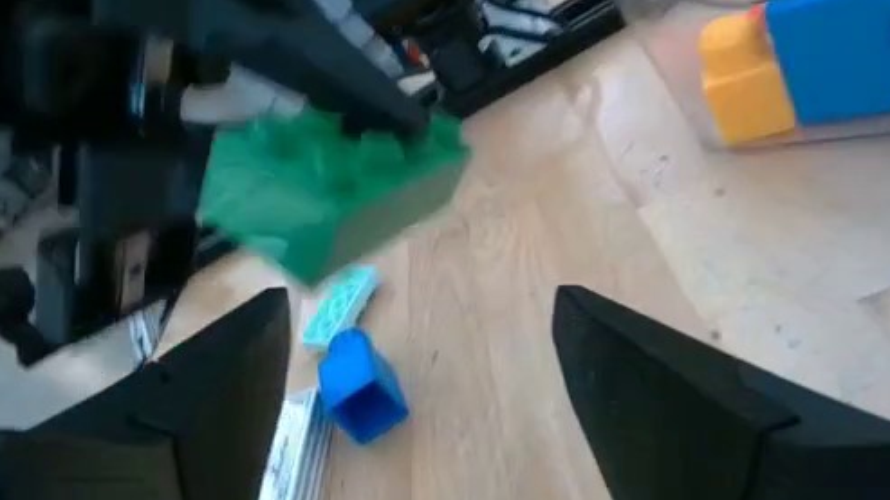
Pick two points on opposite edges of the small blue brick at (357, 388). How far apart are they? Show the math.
Actual size ≈ 5.4 cm
Edges: (328, 345), (385, 430)
Apparent size = √((385 − 328)² + (430 − 345)²) = 102 px
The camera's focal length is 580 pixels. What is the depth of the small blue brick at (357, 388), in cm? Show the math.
Depth = focal length × actual size ÷ apparent size = 580 × 5.4 ÷ 102 = 30.7 cm
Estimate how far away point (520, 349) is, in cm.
28.1
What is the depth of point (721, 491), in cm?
6.0
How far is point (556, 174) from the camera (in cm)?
36.9
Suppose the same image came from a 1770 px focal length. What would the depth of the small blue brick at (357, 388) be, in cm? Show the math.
Depth = focal length × actual size ÷ apparent size = 1770 × 5.4 ÷ 102 = 93.7 cm
